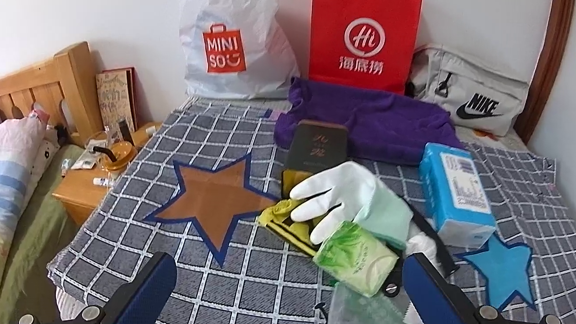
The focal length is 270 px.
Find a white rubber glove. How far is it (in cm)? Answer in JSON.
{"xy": [366, 202], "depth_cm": 29.1}
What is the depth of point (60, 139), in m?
0.802
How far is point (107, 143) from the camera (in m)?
0.657
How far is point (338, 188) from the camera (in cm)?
31.9
